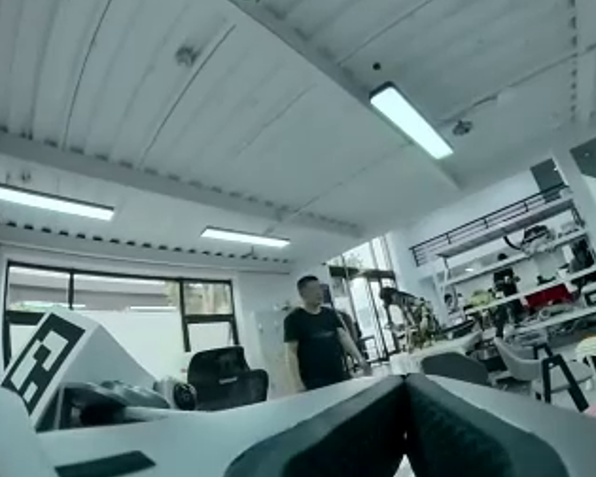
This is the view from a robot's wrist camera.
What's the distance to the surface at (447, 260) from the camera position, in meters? Approximately 3.524 m.
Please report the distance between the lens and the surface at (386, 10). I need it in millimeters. Maybe 1551 mm.
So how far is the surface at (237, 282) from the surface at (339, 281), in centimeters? Somewhere around 175.3 cm.
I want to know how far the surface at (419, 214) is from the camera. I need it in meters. Roughly 3.920 m.
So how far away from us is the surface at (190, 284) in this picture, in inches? About 196.5 in.
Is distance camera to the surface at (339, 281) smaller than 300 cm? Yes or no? no
